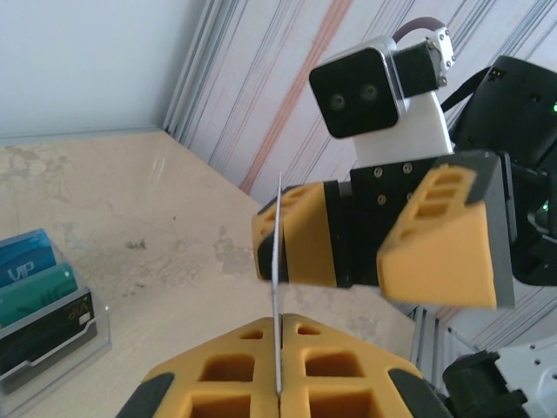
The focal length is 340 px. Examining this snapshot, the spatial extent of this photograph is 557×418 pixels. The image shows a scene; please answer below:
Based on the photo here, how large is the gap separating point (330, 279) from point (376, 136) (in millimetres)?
81

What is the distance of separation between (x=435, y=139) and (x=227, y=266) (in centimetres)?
42.6

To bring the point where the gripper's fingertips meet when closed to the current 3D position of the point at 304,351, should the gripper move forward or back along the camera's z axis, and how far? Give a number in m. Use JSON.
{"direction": "back", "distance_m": 0.024}

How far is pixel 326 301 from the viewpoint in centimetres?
58.8

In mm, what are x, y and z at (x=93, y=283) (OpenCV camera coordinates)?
(-219, 93, 407)

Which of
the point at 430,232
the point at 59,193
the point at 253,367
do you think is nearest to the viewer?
the point at 253,367

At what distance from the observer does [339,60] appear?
166 millimetres

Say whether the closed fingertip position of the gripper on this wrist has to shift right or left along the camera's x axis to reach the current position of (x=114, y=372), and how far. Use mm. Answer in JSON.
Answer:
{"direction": "left", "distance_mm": 162}

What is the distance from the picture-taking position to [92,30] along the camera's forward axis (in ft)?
2.042

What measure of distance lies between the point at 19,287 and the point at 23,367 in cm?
6.7

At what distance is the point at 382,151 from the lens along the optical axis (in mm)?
182

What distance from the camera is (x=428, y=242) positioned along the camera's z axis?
0.103 m

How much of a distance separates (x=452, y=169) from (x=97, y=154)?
0.630 metres

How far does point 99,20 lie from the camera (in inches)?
24.40

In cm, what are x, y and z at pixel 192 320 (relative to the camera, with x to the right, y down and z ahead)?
(-10.5, 14.4, 43.1)

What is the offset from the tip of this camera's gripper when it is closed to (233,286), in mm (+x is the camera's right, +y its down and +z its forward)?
(-64, 86, 421)

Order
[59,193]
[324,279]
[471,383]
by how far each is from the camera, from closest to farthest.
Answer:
[324,279] < [471,383] < [59,193]

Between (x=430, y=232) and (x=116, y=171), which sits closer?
(x=430, y=232)

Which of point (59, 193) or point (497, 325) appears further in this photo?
point (497, 325)

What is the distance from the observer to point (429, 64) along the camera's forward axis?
0.153 m

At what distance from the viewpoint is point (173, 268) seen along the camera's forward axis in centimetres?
48.6

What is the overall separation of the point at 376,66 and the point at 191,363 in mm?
149

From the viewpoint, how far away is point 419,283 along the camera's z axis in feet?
0.341

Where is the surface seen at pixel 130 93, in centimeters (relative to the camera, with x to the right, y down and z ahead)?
(-33.9, -26.6, 79.3)

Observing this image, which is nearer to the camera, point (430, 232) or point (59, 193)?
point (430, 232)

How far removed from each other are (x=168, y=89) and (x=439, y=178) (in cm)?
85.2

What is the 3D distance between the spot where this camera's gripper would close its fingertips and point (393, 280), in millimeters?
39
